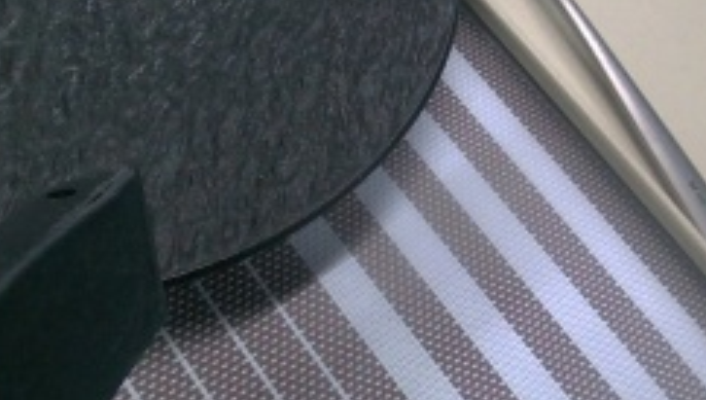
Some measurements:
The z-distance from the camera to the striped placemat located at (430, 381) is 157 millimeters.
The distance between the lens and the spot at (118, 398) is 151 millimeters.
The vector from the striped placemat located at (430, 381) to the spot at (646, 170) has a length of 93 millimeters.
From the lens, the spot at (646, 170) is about 184 millimeters away.
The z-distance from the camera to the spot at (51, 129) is 170 millimeters.
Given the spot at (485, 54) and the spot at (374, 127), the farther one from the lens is the spot at (485, 54).
